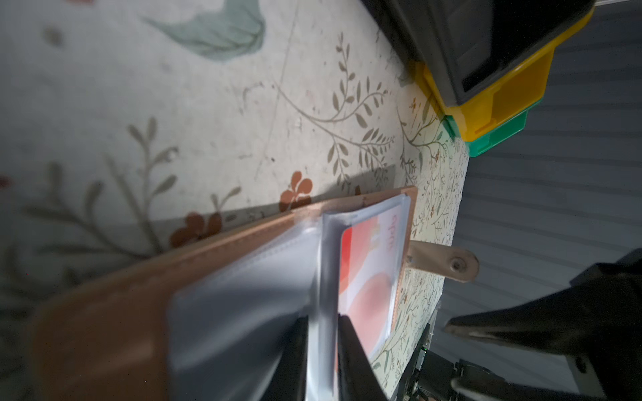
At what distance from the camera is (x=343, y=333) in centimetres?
8.1

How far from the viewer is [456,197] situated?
50.1 centimetres

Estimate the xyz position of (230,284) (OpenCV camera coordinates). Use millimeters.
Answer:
(-24, 21, 61)

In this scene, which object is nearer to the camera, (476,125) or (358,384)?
(358,384)

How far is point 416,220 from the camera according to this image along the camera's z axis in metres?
0.237

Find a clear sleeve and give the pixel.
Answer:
(326,263)

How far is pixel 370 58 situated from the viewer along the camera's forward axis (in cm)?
10.5

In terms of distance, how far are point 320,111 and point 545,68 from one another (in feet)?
0.762

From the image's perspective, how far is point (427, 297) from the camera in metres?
0.417

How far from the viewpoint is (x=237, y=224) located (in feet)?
0.210

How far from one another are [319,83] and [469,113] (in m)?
0.143

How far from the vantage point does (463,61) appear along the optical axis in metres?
0.104

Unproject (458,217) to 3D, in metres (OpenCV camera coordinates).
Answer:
(0.390, 0.045, 0.636)

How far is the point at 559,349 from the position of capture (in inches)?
4.72

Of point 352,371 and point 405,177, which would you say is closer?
point 352,371

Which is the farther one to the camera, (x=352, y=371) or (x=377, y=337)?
(x=377, y=337)

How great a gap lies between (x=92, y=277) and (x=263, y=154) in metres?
0.044

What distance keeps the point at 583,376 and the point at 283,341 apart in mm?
162
